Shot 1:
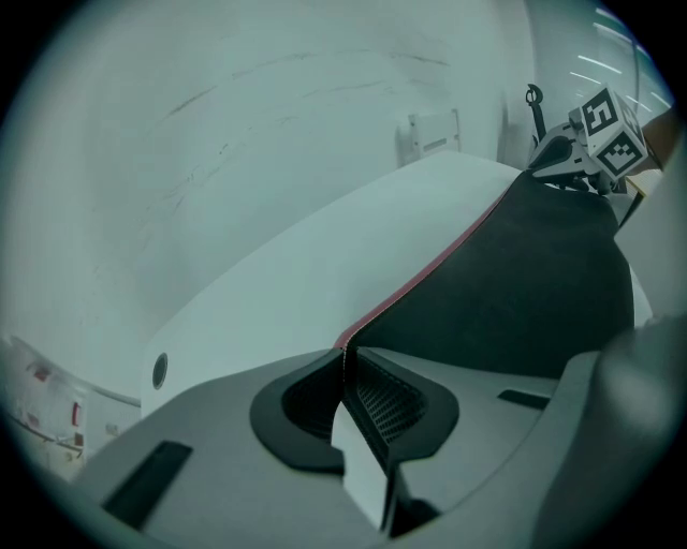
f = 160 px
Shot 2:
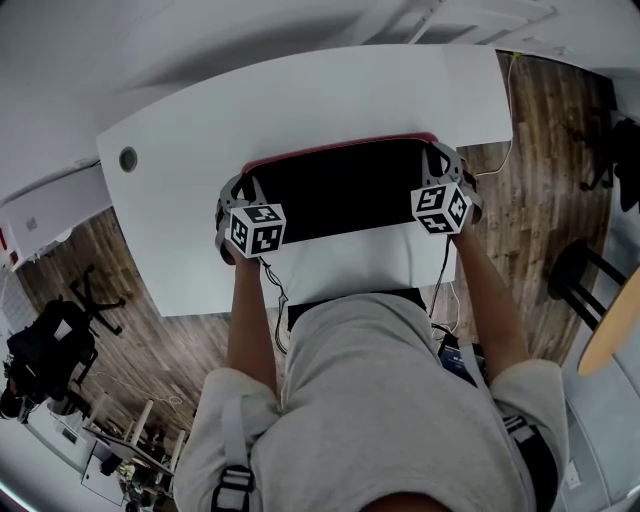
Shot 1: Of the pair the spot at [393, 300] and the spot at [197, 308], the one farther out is the spot at [197, 308].
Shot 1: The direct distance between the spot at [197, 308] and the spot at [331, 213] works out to 0.284 m.
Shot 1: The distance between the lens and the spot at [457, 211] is 0.181 m.
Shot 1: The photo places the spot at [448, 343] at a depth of 0.116 m.
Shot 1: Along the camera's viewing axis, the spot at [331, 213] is 0.257 m out.
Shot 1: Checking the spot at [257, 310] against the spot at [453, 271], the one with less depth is the spot at [453, 271].
